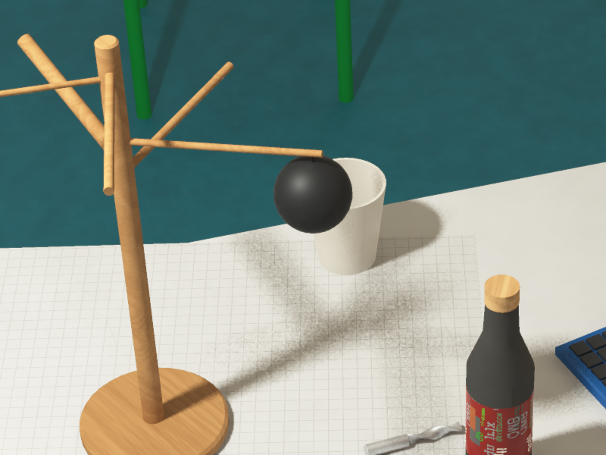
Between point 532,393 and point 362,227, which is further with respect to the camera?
point 362,227

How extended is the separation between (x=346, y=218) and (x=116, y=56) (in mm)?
445

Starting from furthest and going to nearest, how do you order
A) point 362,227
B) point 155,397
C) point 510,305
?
1. point 362,227
2. point 155,397
3. point 510,305

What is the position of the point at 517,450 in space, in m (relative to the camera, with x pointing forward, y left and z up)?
(1.842, -0.192, -0.199)

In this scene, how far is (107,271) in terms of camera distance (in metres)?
2.150

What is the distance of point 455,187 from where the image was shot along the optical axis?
3.653 metres

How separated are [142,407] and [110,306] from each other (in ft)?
0.624

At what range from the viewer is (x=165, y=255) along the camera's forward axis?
7.104 ft

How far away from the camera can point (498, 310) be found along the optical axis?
5.746 feet

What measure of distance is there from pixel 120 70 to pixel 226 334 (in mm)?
440

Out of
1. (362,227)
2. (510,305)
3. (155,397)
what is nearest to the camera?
(510,305)

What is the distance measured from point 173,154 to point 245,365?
176.7cm

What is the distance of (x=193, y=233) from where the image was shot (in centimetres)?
358.7

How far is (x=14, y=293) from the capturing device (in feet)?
6.984

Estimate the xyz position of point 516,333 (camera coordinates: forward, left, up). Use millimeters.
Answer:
(1774, -183, -91)

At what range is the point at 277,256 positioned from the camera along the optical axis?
7.074ft

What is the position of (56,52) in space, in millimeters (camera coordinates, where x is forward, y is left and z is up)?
(4038, 483, 342)

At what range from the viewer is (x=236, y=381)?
2.013 meters

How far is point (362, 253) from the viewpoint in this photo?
6.923ft

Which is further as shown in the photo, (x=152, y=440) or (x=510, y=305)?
(x=152, y=440)

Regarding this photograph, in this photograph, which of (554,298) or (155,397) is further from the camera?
(554,298)

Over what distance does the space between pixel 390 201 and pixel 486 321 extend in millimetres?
1866

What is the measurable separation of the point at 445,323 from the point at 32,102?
1.988m
